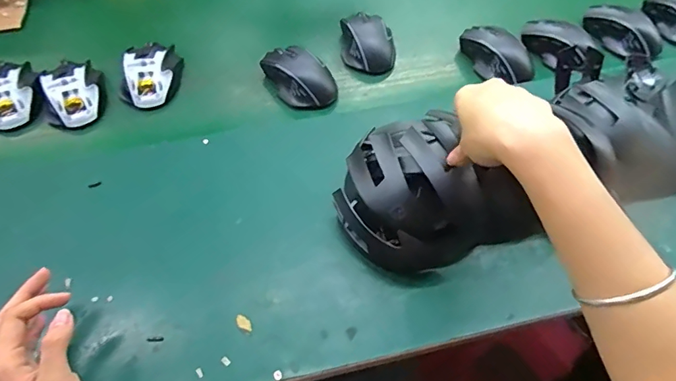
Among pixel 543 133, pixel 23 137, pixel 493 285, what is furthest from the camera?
pixel 23 137

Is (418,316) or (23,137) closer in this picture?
(418,316)

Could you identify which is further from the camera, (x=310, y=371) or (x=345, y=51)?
(x=345, y=51)

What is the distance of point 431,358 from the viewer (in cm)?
100.1

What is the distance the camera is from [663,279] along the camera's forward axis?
27.3 centimetres

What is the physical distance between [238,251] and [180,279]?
0.062 metres

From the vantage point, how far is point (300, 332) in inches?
16.54

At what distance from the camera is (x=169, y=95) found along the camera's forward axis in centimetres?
60.8

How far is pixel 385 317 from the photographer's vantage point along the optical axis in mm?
425

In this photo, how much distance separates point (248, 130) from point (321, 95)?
104 mm

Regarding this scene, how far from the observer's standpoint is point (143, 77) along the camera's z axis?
0.596m

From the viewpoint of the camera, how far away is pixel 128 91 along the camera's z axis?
1.939ft

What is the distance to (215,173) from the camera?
0.537 meters

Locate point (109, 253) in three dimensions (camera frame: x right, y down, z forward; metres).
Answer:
(-0.236, 0.065, 0.475)

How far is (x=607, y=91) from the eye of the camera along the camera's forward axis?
507 millimetres

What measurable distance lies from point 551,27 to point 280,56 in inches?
15.30

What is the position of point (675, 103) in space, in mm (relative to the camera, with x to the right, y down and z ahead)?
(382, -98, 520)

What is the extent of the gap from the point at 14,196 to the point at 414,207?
438 mm

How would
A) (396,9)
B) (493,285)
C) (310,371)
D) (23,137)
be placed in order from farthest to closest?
(396,9) > (23,137) > (493,285) > (310,371)

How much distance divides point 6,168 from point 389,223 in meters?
0.451

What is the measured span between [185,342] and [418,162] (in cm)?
27.3

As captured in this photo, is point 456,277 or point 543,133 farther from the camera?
point 456,277

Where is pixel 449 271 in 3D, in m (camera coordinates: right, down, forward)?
(0.110, 0.079, 0.451)
